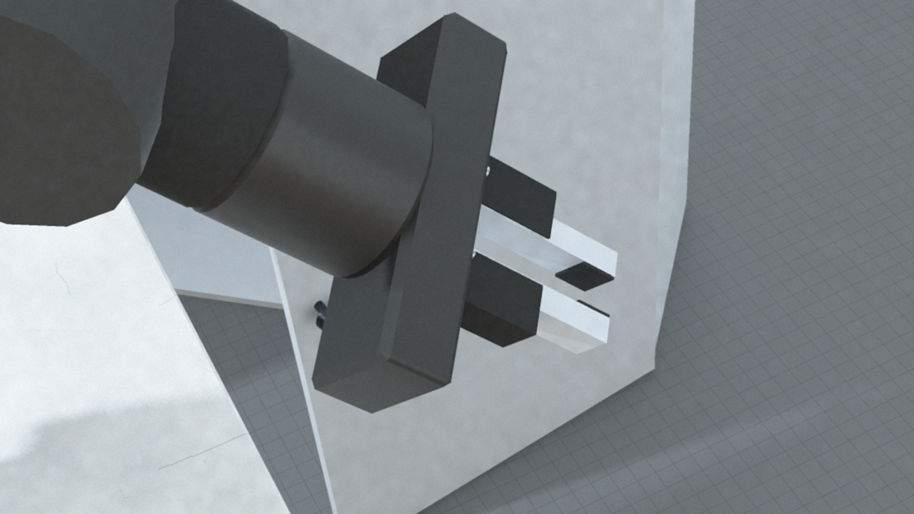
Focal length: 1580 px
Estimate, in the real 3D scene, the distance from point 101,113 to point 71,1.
Roughly 3 centimetres.

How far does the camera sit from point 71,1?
Roughly 45 centimetres.

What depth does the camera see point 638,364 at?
Roughly 188 centimetres.

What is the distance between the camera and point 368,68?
Roughly 133 centimetres.

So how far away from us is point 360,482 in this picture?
Roughly 169 centimetres.

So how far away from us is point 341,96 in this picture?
Roughly 53 centimetres.

